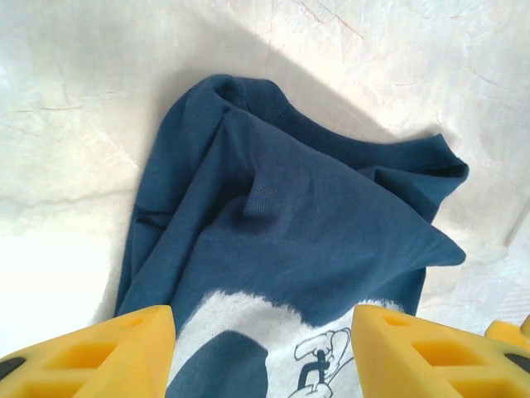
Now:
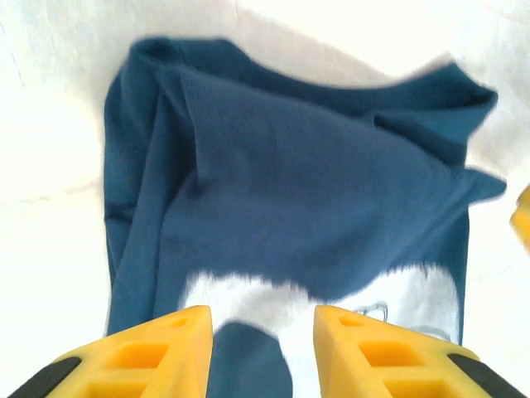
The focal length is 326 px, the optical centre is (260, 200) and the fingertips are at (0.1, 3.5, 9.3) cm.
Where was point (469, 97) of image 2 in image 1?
[446, 166]
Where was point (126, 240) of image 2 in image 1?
[154, 245]
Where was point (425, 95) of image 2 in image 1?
[414, 158]
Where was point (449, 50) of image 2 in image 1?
[436, 120]
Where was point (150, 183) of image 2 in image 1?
[191, 201]
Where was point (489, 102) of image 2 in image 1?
[463, 175]
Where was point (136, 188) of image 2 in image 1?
[172, 200]
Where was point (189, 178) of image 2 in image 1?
[229, 206]
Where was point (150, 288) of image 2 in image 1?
[167, 294]
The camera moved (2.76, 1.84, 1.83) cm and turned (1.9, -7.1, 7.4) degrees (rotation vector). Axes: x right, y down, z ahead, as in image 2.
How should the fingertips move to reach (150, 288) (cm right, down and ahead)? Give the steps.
Same point in image 1: (167, 294)
Lens distortion: small
Corrected for the turn = (167, 294) rotated by (-1.9, 7.1, -7.4) degrees = (222, 312)
Shift in x = 222 - 150 = 72 px
Pixels from centre = 222 - 260 = -38 px
Depth = (focal length * move right - pixels from centre * move ahead) / shift = (326 * 2.76 - (-38) * 1.83) / 72 = (899.76 - (-69.54)) / 72 = 969.3 / 72 = 13.5 cm
Right of the camera = (x - centre x) * depth / focal length = (150 - 260) * 13.5 / 326 = -4.6 cm
Down from the camera = (y - centre y) * depth / focal length = (288 - 200) * 13.5 / 326 = 3.6 cm
Offset = (right, down, depth) - fingertips = (-4.6, 3.6, 13.5) - (0.1, 3.5, 9.3) = (-4.7, 0.1, 4.2) cm
If I closed now, would that point be between the fingertips? no
